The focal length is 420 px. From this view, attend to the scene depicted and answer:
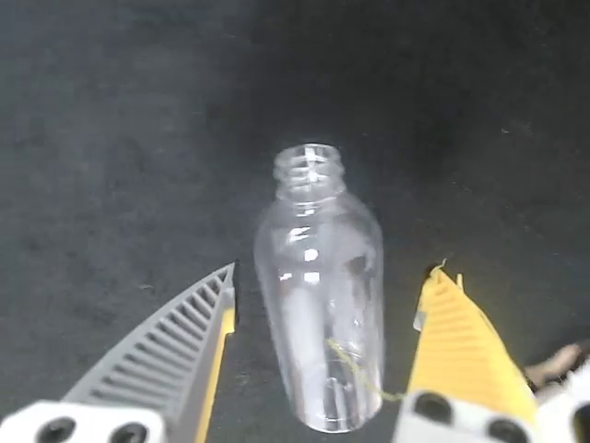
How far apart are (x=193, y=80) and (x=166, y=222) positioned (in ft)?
0.16

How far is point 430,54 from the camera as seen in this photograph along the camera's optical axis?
129 millimetres

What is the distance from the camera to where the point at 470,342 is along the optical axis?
3.87 inches

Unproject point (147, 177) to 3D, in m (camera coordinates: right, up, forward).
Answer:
(-0.044, 0.012, 0.135)

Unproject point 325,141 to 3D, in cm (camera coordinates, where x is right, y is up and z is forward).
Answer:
(1.3, 2.4, 13.7)

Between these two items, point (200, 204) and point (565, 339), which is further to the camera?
point (565, 339)

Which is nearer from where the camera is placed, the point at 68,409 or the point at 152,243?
the point at 68,409

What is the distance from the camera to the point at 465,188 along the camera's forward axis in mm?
156

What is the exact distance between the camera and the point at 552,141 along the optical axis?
0.496ft

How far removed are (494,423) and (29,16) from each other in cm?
14.1

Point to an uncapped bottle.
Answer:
[318,295]

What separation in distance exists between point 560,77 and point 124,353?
0.508ft

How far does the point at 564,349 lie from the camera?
215 millimetres

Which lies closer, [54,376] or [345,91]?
[345,91]

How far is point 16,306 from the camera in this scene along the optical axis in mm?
152

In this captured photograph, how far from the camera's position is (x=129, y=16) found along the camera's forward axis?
0.11 metres

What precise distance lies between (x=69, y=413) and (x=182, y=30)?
96mm

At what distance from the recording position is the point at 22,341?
161 millimetres
